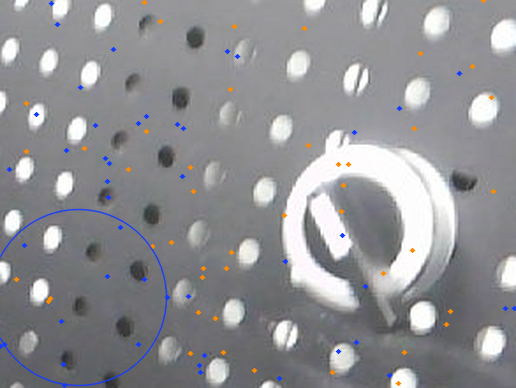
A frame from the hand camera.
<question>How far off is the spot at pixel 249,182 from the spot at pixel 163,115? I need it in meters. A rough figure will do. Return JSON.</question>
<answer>{"answer_m": 0.03}</answer>
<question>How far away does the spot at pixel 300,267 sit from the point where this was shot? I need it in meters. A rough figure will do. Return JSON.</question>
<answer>{"answer_m": 0.19}</answer>
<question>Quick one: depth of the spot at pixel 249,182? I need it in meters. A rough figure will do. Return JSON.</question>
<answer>{"answer_m": 0.23}</answer>
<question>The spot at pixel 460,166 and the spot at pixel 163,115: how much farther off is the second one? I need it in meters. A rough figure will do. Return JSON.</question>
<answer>{"answer_m": 0.04}</answer>
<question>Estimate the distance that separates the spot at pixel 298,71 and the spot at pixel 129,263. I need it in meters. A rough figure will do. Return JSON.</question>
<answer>{"answer_m": 0.07}</answer>
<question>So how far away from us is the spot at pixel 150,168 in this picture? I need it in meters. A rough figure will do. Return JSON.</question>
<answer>{"answer_m": 0.24}</answer>
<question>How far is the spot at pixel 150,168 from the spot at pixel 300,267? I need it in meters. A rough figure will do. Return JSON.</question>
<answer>{"answer_m": 0.07}</answer>
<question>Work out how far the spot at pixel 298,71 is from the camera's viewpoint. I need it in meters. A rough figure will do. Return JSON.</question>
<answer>{"answer_m": 0.22}</answer>
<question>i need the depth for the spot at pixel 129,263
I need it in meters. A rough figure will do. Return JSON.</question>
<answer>{"answer_m": 0.25}</answer>
